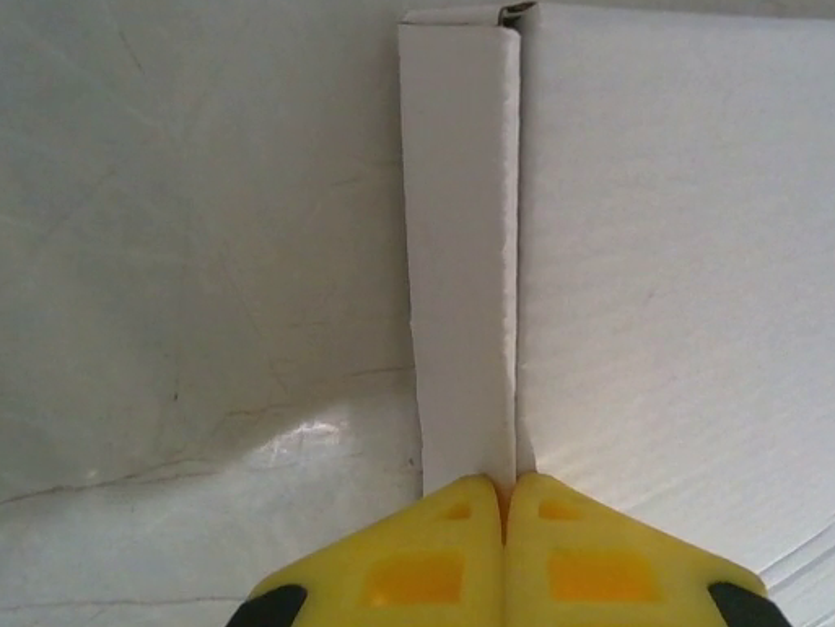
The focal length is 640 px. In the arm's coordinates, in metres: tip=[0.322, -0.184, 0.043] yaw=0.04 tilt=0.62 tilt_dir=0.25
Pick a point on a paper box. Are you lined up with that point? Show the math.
Paper box: pixel (720, 248)
Going straight down, the gripper lands at: (439, 454)
Gap right in the image ~ 0.039 m
Gap up in the image ~ 0.034 m
Image right, in the arm's axes = (cos(yaw), sin(yaw)) = (cos(0.04), sin(0.04)) = (0.999, 0.040)
Image up, in the arm's axes = (-sin(yaw), cos(yaw)) = (-0.040, 0.999)
Move = gap right * image right + gap up * image up = 0.039 * (0.999, 0.040) + 0.034 * (-0.040, 0.999) = (0.038, 0.036) m
Target = tip + move = (0.322, -0.184) + (0.038, 0.036) = (0.360, -0.148) m
Length of the move = sqrt(0.038**2 + 0.036**2) = 0.052 m
Lined up (within 0.02 m)? 0.052 >= 0.02, so no
